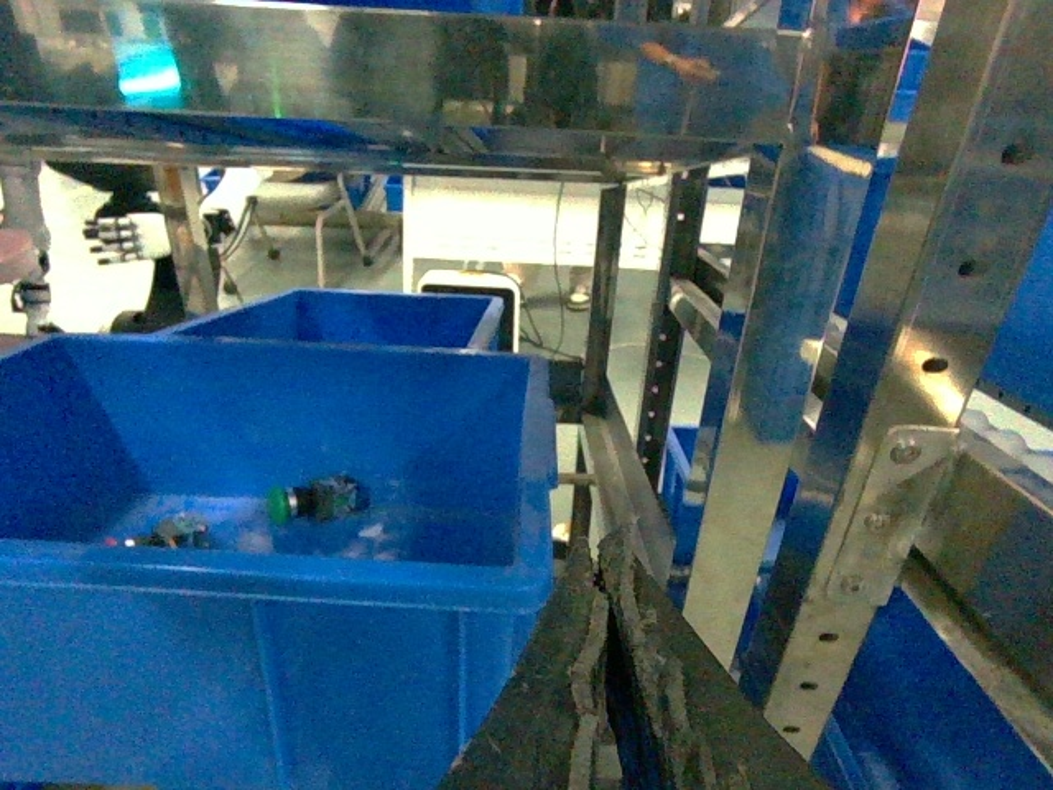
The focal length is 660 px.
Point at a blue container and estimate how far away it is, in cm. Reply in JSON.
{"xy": [313, 316], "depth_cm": 105.2}
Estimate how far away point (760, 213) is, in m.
0.27
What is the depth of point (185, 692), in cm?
33.5
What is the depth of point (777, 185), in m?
0.25
